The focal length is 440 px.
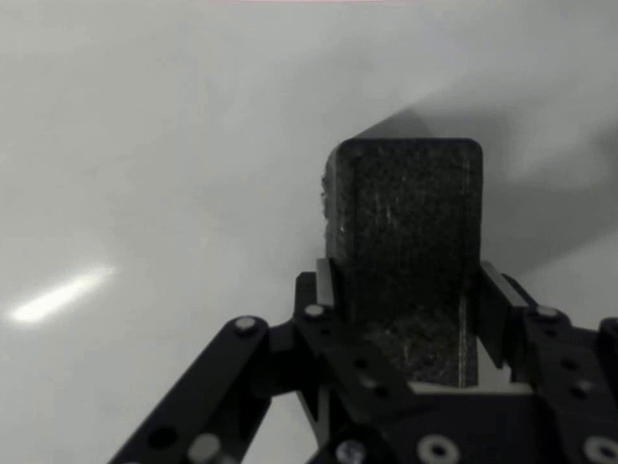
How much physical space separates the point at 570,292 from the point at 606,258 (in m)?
0.021

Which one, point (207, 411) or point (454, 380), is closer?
point (207, 411)

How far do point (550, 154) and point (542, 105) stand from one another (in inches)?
0.79

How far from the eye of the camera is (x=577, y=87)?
0.585ft

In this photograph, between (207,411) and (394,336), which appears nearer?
(207,411)

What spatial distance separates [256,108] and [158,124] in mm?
37

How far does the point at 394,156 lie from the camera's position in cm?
14.3

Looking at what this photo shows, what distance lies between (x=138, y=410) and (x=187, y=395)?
3.87 inches

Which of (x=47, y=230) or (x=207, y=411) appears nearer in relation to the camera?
(x=207, y=411)

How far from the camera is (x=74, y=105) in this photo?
16.0 centimetres

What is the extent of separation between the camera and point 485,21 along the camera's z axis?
174 millimetres

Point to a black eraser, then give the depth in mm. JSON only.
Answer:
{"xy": [409, 205], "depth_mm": 145}

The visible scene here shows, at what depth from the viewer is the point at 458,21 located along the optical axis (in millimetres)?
173

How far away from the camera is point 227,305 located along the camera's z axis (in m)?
0.174

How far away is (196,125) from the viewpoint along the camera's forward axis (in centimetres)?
16.6

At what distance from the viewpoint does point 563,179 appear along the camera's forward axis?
18.1 centimetres

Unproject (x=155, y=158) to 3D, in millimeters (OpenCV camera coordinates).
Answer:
(-57, -27, 165)

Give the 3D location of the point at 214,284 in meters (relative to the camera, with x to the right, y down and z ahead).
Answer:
(-0.037, 0.021, 0.173)
